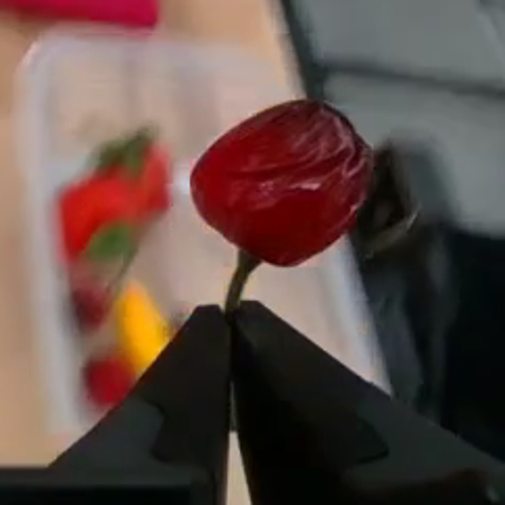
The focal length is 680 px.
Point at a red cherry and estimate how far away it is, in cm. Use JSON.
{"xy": [282, 176], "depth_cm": 10.5}
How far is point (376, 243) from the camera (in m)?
0.324
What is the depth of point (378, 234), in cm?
32.4
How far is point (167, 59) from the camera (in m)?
0.304
